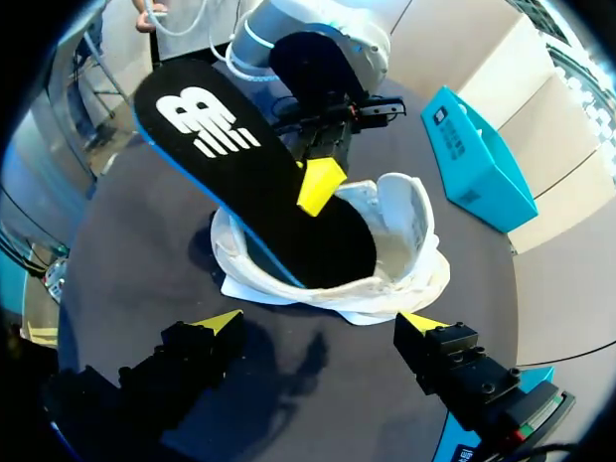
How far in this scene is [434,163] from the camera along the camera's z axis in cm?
42.3

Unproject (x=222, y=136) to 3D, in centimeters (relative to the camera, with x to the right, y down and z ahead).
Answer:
(-4.4, -4.8, 9.2)

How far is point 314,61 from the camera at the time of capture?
0.127 m

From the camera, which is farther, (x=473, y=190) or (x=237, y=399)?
(x=473, y=190)

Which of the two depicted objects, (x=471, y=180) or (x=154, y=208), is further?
(x=471, y=180)

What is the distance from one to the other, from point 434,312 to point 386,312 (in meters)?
0.134

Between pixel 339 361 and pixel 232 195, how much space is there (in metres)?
0.211

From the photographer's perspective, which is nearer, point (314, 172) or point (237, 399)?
point (314, 172)

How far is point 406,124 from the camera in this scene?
46.6 cm

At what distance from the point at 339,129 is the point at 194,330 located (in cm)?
15.9

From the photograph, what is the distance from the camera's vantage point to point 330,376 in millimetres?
196

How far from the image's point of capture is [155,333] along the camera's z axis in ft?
0.547

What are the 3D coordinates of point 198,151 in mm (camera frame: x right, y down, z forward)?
(-52, -38, 85)

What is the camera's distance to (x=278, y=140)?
0.120 m

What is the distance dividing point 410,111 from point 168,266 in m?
0.708

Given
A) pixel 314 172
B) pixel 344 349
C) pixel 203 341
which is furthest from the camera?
pixel 344 349

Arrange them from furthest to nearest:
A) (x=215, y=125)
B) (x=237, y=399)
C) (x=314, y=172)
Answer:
(x=237, y=399), (x=314, y=172), (x=215, y=125)

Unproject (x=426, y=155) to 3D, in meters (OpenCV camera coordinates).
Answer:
(0.284, -0.187, 0.426)

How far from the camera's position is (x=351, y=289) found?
0.459 ft

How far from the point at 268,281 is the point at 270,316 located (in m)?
0.090

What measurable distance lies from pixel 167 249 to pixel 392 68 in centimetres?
190.1

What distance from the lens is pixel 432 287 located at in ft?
0.677

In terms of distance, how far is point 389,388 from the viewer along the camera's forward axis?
0.200m
